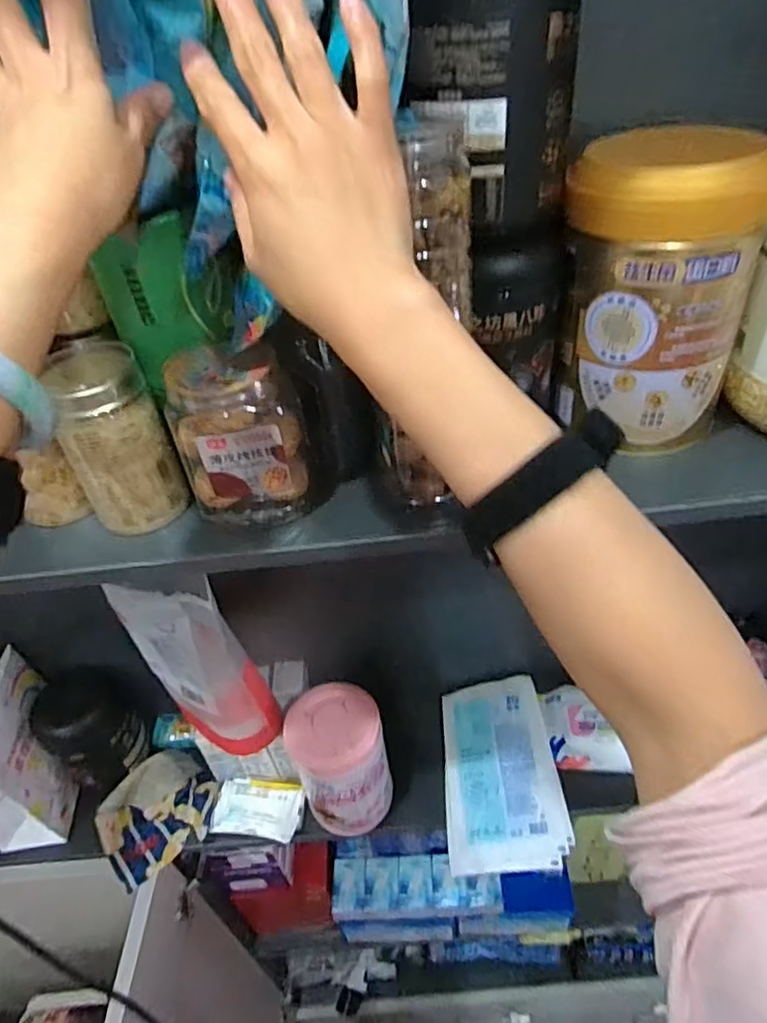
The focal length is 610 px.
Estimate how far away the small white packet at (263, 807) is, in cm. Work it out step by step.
Opposite edges: (215, 804), (303, 817)
Real size ≈ 10.5 cm
Apparent size = sqrt((303 - 215)^2 + (817 - 804)^2) = 89 px
Depth = focal length * real size / apparent size = 610 * 10.5 / 89 = 72.0 cm
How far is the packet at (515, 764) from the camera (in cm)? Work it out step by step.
Opposite edges: (498, 680), (512, 873)
Real size ≈ 23.2 cm
Apparent size = sqrt((512 - 498)^2 + (873 - 680)^2) = 194 px
Depth = focal length * real size / apparent size = 610 * 23.2 / 194 = 72.9 cm
